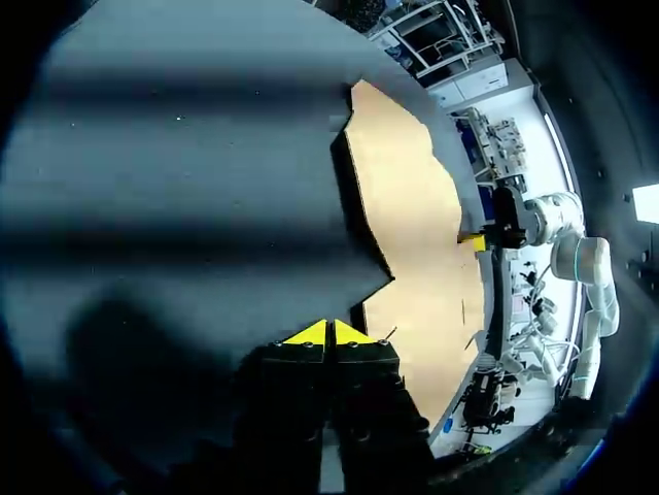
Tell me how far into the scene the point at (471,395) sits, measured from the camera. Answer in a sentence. The depth of the point at (471,395) is 69.8 in.
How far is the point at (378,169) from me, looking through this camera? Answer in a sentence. From the viewpoint of this photo, the point at (378,169) is 6.3 in away.
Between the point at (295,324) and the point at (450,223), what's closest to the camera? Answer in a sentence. Checking the point at (295,324) against the point at (450,223), the one with less depth is the point at (295,324).
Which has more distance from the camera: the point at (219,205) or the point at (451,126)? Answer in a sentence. Given the point at (451,126) and the point at (219,205), the farther one from the lens is the point at (451,126).
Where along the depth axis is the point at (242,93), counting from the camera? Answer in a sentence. The camera sees the point at (242,93) at a depth of 3.7 in.
